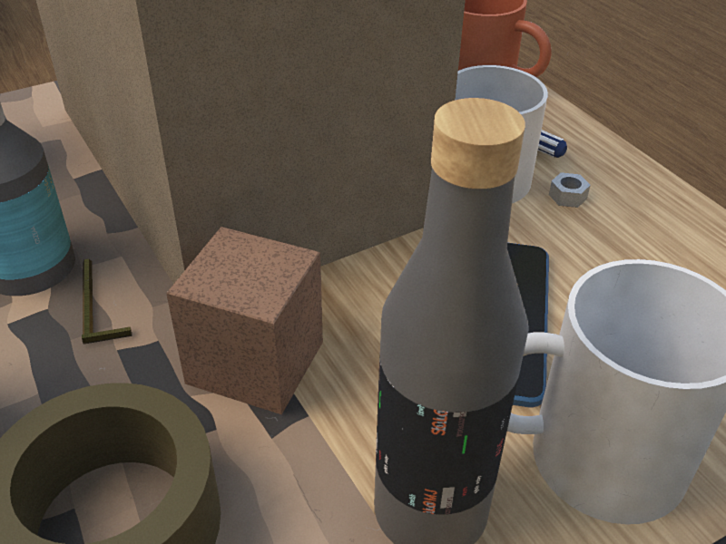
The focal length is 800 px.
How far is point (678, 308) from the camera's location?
412mm

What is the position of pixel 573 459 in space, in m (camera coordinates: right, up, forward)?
(0.106, -0.094, 0.400)

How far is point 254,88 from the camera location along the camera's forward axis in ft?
1.46

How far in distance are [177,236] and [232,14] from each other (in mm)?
138

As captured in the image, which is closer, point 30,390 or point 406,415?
point 406,415

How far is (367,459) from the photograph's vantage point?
0.44 metres

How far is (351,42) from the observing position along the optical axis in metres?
0.46

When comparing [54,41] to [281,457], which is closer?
[281,457]

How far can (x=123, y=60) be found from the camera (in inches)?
17.57

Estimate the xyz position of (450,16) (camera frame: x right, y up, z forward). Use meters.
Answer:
(0.054, 0.156, 0.489)

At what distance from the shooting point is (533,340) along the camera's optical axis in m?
0.38

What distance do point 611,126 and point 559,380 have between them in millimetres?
2014

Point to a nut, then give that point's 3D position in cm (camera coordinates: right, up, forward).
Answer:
[569, 189], at (15.8, 6.3, 61.0)

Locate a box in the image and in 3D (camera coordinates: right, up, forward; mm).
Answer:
(248,318), at (-60, -24, 417)

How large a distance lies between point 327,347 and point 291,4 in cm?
20.6

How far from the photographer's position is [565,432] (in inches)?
15.63

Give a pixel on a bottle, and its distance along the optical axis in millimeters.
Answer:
[452,337], 300 millimeters

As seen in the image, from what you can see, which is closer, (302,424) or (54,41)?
(302,424)

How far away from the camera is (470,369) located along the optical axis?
11.98 inches

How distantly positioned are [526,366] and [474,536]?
122 mm

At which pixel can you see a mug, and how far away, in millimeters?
(617, 413), 363 millimeters
